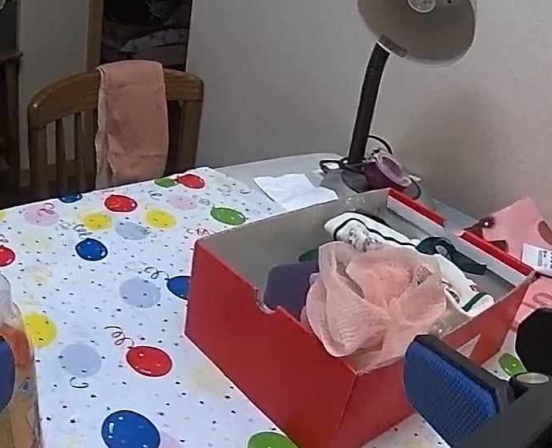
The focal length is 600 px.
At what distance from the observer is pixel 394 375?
0.445 meters

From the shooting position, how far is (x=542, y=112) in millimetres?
860

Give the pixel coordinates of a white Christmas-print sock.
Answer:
[367,236]

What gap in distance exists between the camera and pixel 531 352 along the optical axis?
0.160 meters

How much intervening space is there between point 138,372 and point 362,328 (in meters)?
0.216

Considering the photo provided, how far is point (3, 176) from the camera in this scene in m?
2.146

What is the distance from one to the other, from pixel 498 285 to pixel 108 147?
36.41 inches

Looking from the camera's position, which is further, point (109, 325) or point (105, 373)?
point (109, 325)

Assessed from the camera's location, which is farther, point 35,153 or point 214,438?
point 35,153

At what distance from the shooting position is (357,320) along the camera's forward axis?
43.4 centimetres

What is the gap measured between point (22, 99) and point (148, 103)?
109.1 cm

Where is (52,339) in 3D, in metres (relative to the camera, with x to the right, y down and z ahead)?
(-0.210, 0.111, 0.542)

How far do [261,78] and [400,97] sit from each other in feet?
1.115

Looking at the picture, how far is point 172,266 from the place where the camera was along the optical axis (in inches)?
27.04

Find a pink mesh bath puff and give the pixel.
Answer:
(379,297)

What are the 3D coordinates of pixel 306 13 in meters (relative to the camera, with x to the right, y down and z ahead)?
(0.064, -0.405, 1.126)

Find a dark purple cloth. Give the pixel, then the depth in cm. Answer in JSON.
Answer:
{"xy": [290, 285], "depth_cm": 56.4}

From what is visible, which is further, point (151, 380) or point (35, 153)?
point (35, 153)

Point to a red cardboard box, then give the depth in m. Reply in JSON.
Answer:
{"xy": [282, 353], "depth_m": 0.474}

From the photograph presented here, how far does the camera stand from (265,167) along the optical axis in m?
0.968

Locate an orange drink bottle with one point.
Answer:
(21, 374)

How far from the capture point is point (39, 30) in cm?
206.3
